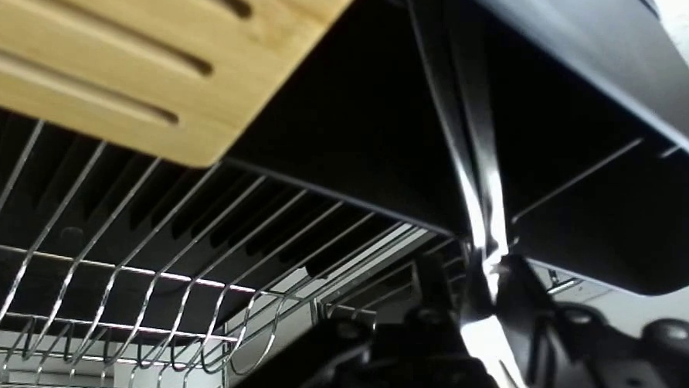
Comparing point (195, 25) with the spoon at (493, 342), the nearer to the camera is point (195, 25).
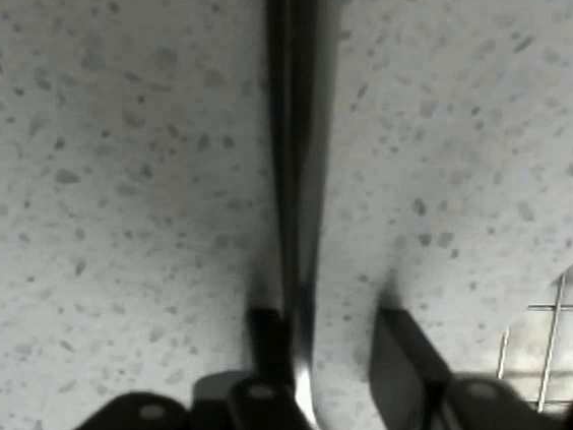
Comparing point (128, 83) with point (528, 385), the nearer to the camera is point (128, 83).
